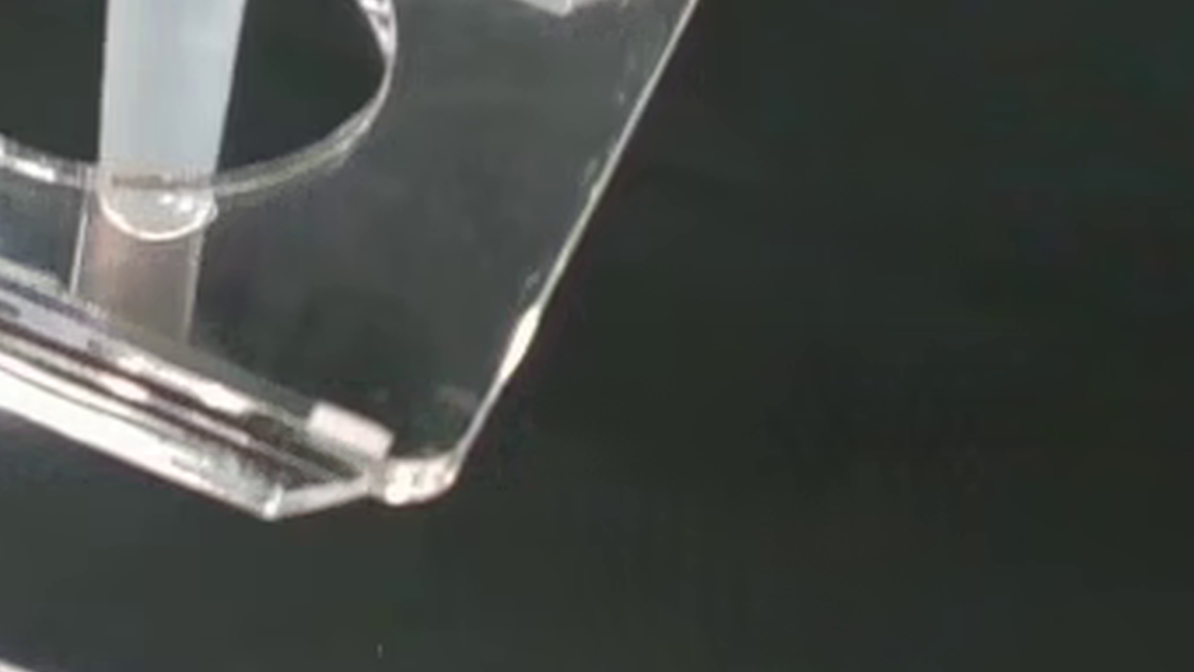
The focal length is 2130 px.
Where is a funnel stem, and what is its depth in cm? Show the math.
Position in the image: (176, 99)
Opposite edges: (110, 28), (240, 35)
Span in pixels = √((240 - 110)² + (35 - 28)²) = 130 px
Real span ≈ 1.0 cm
Distance = focal length · real span / span in pixels = 2130 · 1.0 / 130 = 16.4 cm
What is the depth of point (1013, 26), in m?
0.523
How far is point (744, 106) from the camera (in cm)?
48.7
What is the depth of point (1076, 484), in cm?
42.6
